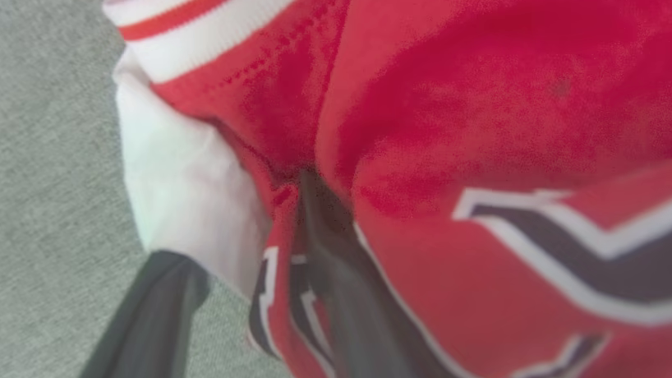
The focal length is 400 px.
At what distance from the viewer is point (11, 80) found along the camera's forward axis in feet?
0.332

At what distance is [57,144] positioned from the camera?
0.347ft

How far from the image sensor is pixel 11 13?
3.83 inches

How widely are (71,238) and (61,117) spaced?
0.121 feet

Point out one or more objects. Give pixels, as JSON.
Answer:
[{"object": "garment", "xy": [495, 34]}]

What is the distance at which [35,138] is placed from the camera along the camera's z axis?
0.105m

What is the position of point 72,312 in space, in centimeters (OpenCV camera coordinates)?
(-8.2, 3.9, 11.8)

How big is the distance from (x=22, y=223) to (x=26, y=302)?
2.6 centimetres

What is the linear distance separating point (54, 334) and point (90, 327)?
0.014m

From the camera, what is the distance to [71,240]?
11.2 centimetres

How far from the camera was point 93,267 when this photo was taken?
114 mm

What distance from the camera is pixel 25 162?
0.107 metres

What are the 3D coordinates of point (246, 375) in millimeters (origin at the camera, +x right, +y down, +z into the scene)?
(-28, 57, 124)

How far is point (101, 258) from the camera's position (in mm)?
114
